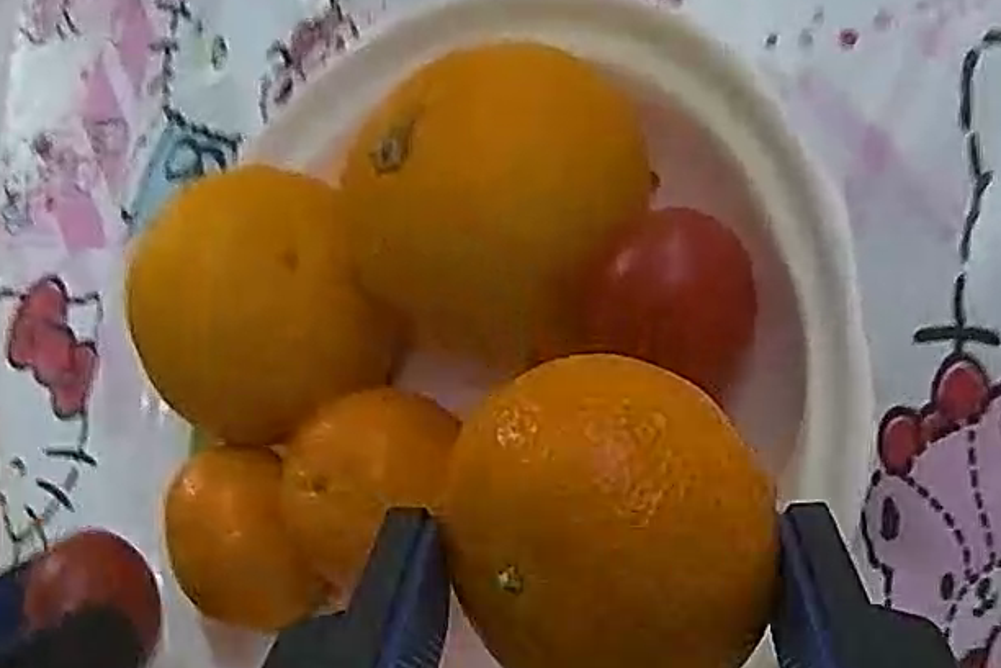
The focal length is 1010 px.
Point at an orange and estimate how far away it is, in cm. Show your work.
Location: (605, 516)
Endpoints: (444, 532), (774, 532)
Size in pixels = 774 - 444 = 330 px
Physical size ≈ 3.7 cm
Depth = focal length * physical size / size in pixels = 1010 * 3.7 / 330 = 11.3 cm
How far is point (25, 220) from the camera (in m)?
0.305
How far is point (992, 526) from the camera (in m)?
0.147
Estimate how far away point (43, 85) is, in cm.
32.5
